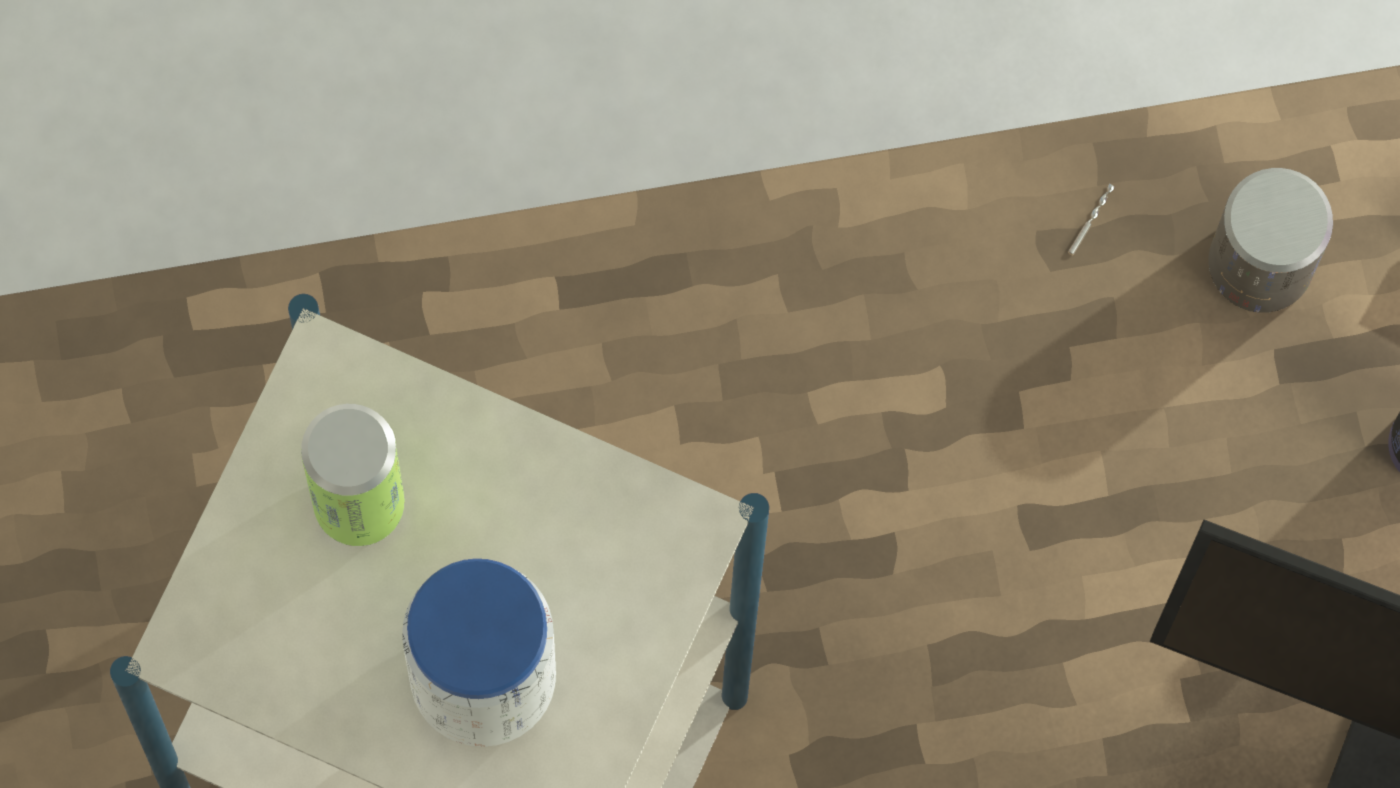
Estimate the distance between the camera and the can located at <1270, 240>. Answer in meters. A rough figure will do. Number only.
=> 3.7
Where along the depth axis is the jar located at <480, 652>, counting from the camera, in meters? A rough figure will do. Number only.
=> 3.0
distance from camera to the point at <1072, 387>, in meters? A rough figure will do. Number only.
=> 3.8
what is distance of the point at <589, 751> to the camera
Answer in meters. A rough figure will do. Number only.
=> 3.1
